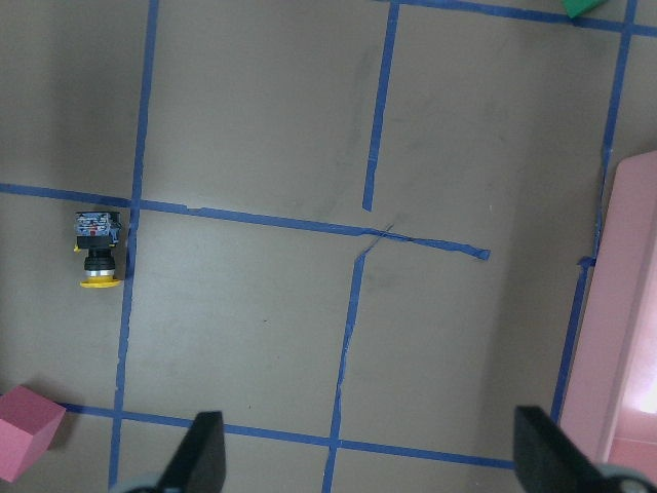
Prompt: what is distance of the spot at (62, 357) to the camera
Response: Estimated at 52.5 centimeters.

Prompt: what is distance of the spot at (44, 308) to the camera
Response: Estimated at 52.0 centimeters.

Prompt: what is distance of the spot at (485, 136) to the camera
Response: Estimated at 48.9 centimeters.

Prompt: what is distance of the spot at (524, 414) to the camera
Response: Estimated at 14.0 centimeters.

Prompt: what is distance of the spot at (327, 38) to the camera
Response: Estimated at 48.2 centimeters.

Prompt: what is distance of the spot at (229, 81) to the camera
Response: Estimated at 48.8 centimeters.

